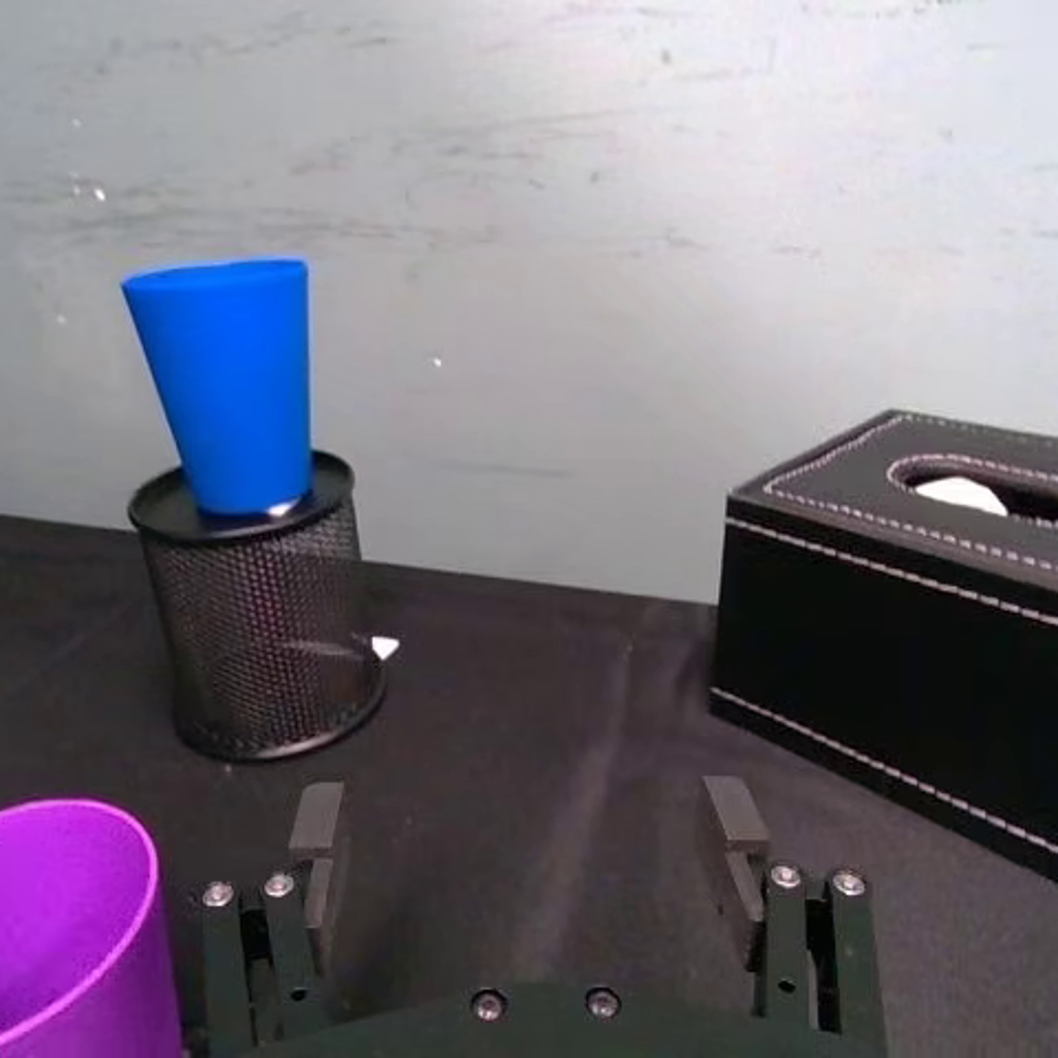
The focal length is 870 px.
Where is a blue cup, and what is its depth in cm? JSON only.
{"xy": [223, 329], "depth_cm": 27.6}
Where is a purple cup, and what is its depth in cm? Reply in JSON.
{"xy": [12, 937], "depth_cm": 20.4}
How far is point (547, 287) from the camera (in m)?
0.653
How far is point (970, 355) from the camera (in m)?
0.563
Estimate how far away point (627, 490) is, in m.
0.701
